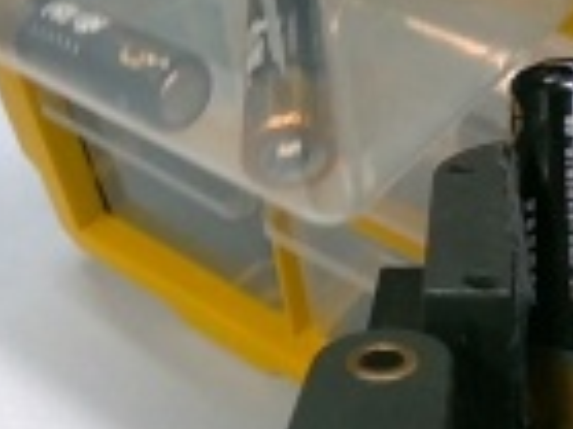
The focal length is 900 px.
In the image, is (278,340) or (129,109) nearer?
(129,109)

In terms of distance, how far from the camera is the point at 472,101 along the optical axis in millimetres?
153

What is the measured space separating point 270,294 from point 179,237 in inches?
2.07

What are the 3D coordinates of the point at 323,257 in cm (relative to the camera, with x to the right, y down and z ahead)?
(1.3, 1.4, 29.5)

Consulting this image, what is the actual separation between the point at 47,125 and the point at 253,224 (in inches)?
4.02

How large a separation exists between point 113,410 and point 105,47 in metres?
0.255

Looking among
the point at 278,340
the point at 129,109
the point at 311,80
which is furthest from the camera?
the point at 278,340

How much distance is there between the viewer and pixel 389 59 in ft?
0.436

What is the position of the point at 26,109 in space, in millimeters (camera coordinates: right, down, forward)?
(-100, -43, 386)

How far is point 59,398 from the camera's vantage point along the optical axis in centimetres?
39.4

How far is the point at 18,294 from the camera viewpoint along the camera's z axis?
0.441 metres

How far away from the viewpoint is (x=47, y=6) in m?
0.162

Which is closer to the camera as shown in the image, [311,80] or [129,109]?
[311,80]

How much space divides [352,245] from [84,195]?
0.568ft

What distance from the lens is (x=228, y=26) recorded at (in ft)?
0.424

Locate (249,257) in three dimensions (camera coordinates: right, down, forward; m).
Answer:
(-0.012, 0.016, 0.363)

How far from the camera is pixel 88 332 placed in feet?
1.369

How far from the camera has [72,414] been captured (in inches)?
15.20

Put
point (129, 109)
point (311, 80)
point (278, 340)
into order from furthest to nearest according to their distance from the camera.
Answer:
point (278, 340)
point (129, 109)
point (311, 80)

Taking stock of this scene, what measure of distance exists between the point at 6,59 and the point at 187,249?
230 millimetres

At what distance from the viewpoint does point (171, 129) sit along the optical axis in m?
0.151

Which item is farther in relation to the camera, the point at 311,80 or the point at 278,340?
the point at 278,340
